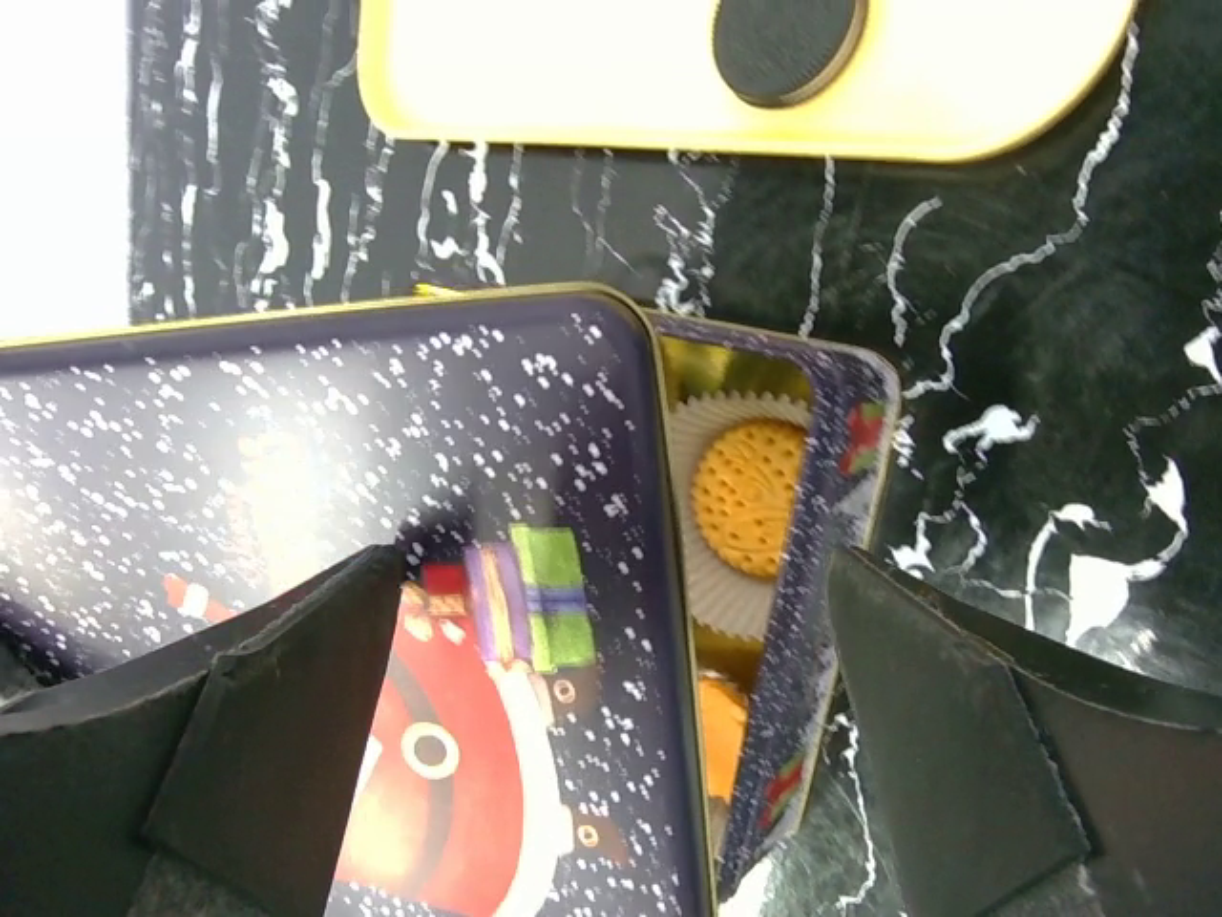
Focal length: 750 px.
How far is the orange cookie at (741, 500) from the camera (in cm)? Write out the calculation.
True span ≈ 4.8 cm
Opposite edges: (727, 565), (759, 419)
Span in the image = √((759 - 727)² + (565 - 419)²) = 149 px
Depth = focal length · true span / span in the image = 750 · 4.8 / 149 = 24.2 cm
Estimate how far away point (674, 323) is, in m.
0.227
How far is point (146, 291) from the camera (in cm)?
57.2
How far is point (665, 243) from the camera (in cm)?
26.5
